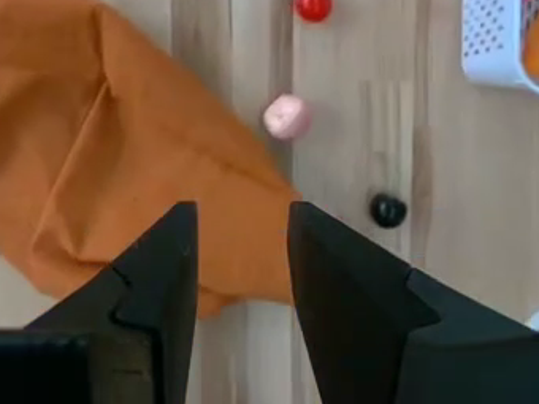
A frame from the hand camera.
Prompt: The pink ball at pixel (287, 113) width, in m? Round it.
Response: It measures about 0.03 metres.

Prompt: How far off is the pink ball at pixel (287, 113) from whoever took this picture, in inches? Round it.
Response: 14 inches or so.

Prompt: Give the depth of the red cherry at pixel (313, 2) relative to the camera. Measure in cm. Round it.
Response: 35 centimetres from the camera.

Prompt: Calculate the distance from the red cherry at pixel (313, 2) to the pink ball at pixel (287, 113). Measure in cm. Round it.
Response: It comes to 8 centimetres.

